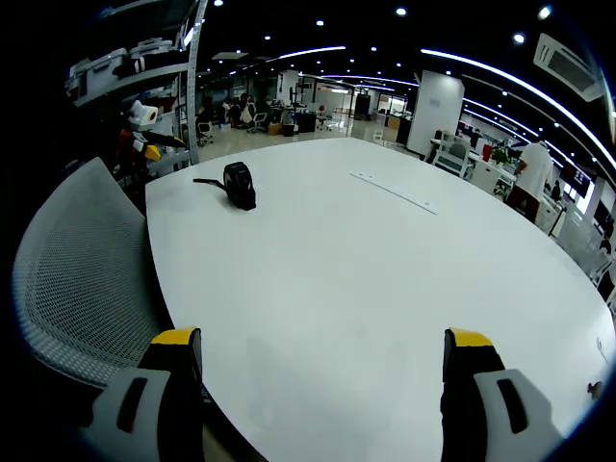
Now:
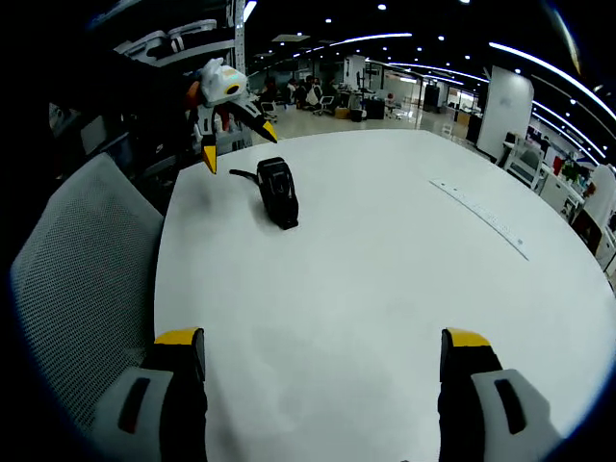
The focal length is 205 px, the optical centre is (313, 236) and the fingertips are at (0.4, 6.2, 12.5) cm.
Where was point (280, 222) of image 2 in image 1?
[244, 206]
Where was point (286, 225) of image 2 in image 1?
[248, 207]
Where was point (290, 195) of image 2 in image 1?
[249, 187]
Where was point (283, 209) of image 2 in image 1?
[246, 196]
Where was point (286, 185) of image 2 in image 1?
[247, 179]
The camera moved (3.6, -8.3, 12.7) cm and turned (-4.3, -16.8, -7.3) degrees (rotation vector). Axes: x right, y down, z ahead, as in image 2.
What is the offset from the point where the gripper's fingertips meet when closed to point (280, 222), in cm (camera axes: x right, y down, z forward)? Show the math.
In image 1: (244, 206)
Lens distortion: too large to triangulate
Depth ≈ 29.6 cm
Right of the camera = (x - centre x) * depth / focal length = (280 - 313) * 29.6 / 205 = -4.8 cm
Down from the camera = (y - centre y) * depth / focal length = (222 - 236) * 29.6 / 205 = -2.0 cm
From the fingertips = (right, down, depth) - fingertips = (-4.8, -2.0, 29.6) - (0.4, 6.2, 12.5) = (-5.2, -8.2, 17.1) cm
Between the fingers? no
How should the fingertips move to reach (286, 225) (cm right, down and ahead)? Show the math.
In image 1: (248, 207)
Lens distortion: small
With the camera's turn undone = (248, 207) rotated by (4.3, 16.8, 7.3) degrees = (315, 189)
Disparity in y = 189 - 225 = -36 px
Pixels from centre = 189 - 236 = -47 px
Depth = (focal length * move down - pixels from centre * move ahead) / disparity = (205 * (-8.3) - (-47) * 12.7) / (-36) = (-1701.5 - (-596.9)) / (-36) = -1104.6 / (-36) = 30.7 cm
Right of the camera = (x - centre x) * depth / focal length = (286 - 313) * 30.7 / 205 = -4.0 cm
Down from the camera = (y - centre y) * depth / focal length = (225 - 236) * 30.7 / 205 = -1.6 cm
From the fingertips = (right, down, depth) - fingertips = (-4.0, -1.6, 30.7) - (0.4, 6.2, 12.5) = (-4.4, -7.8, 18.2) cm
Between the fingers? no
